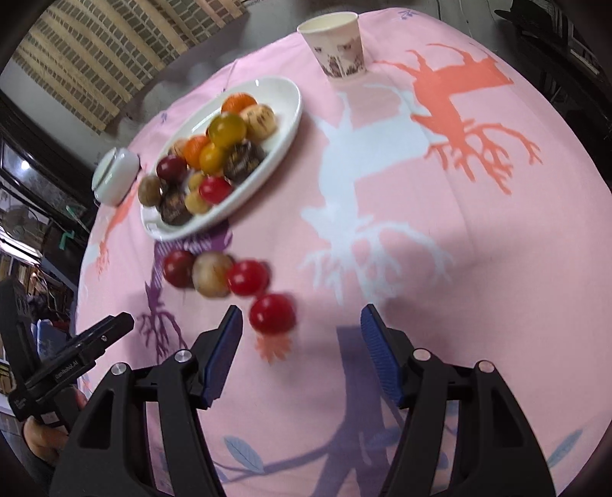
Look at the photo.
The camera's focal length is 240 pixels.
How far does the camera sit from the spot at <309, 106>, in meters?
It's 0.242 meters away.
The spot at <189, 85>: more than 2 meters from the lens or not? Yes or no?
No
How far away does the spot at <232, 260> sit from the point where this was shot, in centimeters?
Its depth is about 20.9 centimeters.
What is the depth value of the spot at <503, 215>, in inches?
About 4.7 inches.
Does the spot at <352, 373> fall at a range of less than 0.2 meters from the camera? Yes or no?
Yes
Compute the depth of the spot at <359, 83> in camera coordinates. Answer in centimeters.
Depth: 22.1 centimeters.
